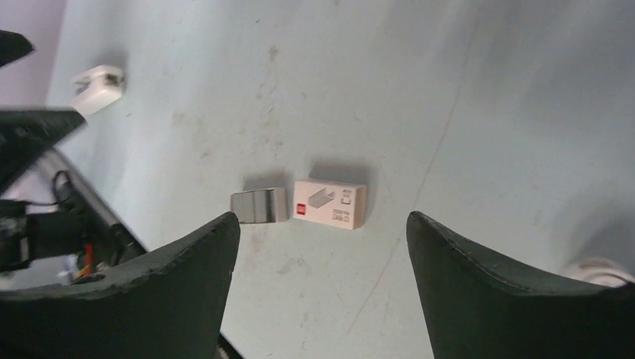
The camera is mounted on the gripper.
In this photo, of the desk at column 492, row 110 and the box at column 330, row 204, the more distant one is the box.
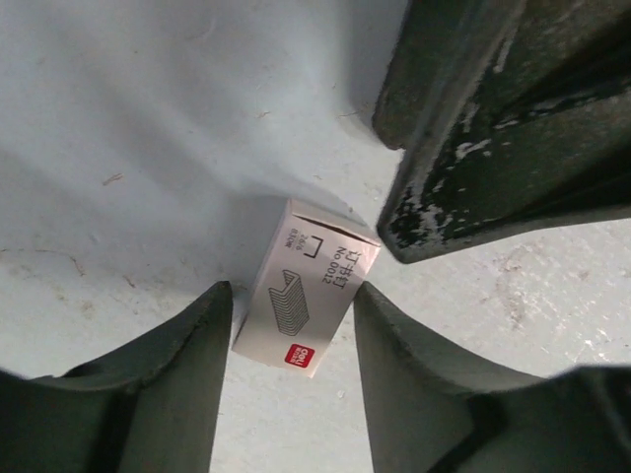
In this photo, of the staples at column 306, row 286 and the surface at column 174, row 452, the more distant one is the staples at column 306, row 286.
